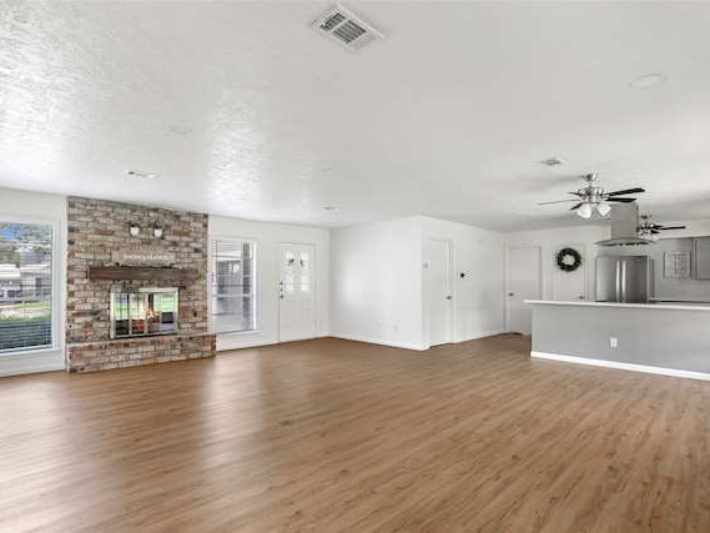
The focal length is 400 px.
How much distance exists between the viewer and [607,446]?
3.13 m

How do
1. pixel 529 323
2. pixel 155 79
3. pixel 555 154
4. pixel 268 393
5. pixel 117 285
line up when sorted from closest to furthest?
pixel 155 79, pixel 555 154, pixel 268 393, pixel 117 285, pixel 529 323

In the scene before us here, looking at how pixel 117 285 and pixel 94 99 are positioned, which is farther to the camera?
pixel 117 285

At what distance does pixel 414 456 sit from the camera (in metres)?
3.00

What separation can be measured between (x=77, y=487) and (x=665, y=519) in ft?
11.5

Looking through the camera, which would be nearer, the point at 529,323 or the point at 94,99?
the point at 94,99

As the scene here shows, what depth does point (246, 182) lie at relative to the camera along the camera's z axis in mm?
5090

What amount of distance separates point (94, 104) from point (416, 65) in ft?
7.38

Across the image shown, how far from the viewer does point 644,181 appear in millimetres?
4775

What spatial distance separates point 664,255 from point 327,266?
7040 mm

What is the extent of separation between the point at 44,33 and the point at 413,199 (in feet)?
15.3

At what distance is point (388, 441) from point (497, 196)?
3.89m

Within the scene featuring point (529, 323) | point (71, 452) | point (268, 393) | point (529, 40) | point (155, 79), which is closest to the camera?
point (529, 40)

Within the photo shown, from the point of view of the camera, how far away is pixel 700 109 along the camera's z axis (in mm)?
2763

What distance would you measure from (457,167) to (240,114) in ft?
7.75

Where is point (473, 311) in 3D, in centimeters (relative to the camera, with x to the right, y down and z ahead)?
(265, 100, 889)

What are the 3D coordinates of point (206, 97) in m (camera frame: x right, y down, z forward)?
(-1.00, -1.14, 2.77)

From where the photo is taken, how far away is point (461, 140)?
3.49 meters

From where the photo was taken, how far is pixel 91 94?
9.01 feet

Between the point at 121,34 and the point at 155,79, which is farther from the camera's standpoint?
the point at 155,79

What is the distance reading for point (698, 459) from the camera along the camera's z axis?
2862 mm

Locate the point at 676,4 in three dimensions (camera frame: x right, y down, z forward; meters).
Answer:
(1.43, -1.16, 1.73)

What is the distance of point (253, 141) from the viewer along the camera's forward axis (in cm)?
361
